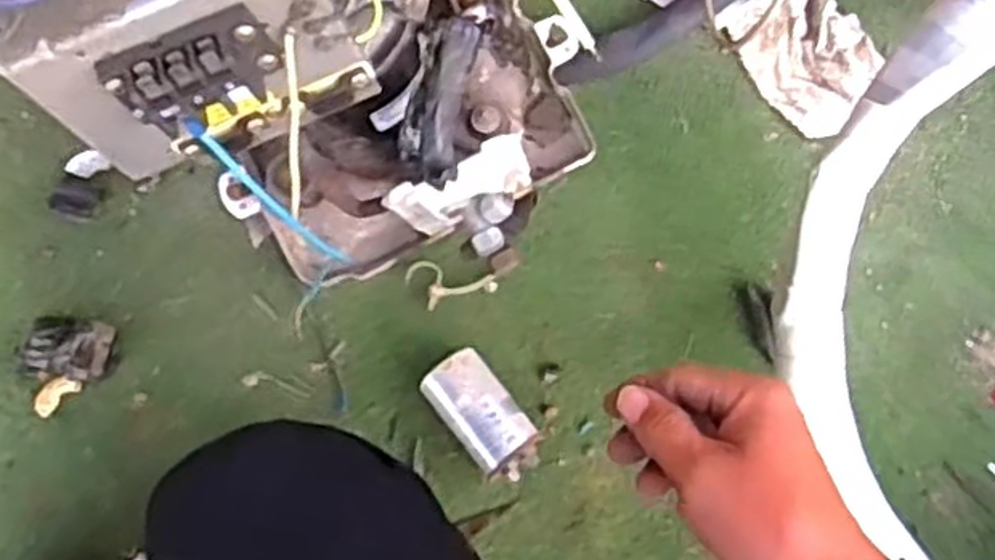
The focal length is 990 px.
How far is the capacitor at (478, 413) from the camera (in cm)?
75.3
